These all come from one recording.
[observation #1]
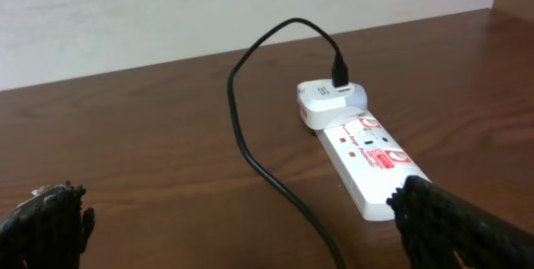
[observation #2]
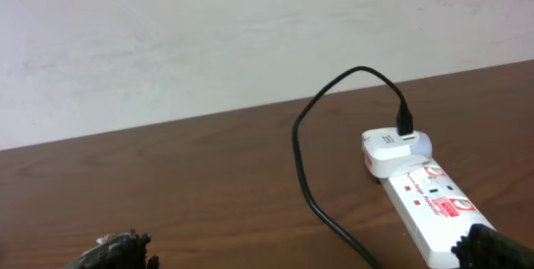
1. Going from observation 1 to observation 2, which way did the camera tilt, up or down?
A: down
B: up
B
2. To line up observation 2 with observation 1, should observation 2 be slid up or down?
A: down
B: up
B
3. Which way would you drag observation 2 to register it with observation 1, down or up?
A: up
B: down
A
